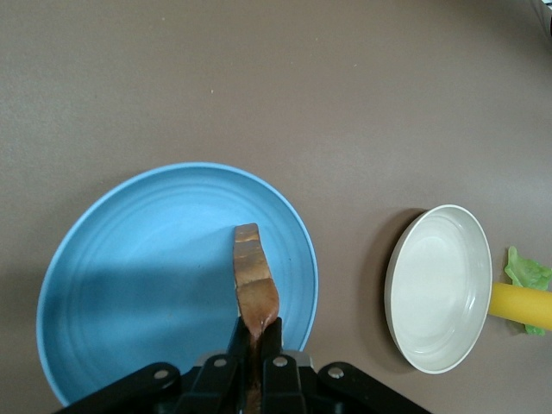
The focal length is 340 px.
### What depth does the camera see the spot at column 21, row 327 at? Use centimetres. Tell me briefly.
Depth: 20.8 cm.

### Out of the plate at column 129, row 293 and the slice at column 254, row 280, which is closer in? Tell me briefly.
The slice is nearer the lens.

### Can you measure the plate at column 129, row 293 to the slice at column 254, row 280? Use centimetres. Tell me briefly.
Somewhere around 12.0 cm.

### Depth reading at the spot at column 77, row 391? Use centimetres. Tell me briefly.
20.9 cm or so.

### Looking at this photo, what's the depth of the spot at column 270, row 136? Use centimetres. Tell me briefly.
Somewhere near 29.8 cm.

